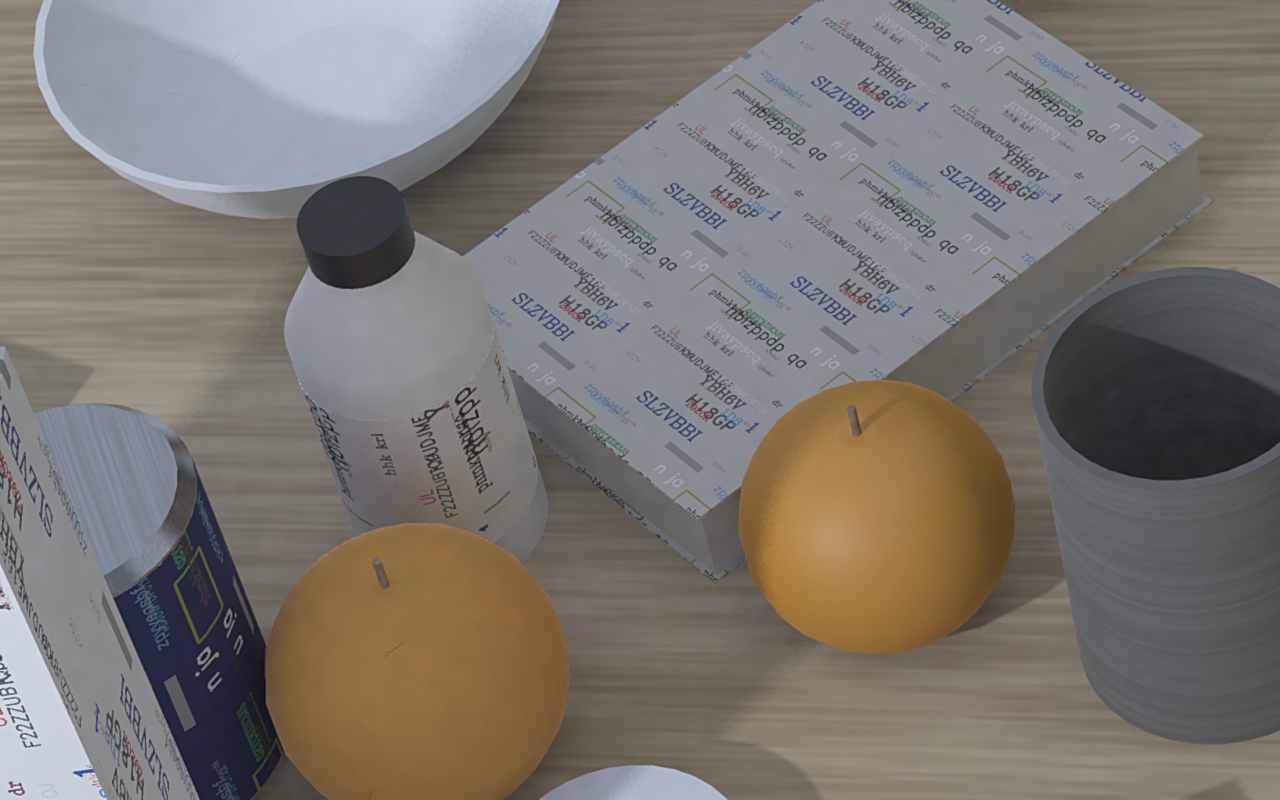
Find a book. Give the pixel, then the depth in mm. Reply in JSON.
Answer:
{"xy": [822, 243], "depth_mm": 1331}

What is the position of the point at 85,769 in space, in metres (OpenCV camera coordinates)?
(-0.127, 0.084, 1.044)

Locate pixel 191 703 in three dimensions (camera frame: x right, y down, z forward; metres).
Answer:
(-0.120, 0.081, 1.225)

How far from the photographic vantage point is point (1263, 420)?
4.015ft

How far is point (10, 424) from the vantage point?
3.335 feet

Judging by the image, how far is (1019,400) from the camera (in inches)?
51.73

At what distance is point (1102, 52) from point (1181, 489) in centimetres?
29.1

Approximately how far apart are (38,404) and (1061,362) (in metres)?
0.354

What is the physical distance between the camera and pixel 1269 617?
1.184m

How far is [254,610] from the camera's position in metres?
1.315

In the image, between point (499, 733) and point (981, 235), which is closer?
point (499, 733)

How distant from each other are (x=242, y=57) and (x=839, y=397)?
0.315 metres

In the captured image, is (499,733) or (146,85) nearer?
(499,733)

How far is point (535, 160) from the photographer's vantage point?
1418 millimetres

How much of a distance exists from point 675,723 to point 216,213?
0.267m

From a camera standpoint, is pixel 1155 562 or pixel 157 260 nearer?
pixel 1155 562

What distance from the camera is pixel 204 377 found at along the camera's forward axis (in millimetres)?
1382

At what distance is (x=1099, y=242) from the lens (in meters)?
1.328
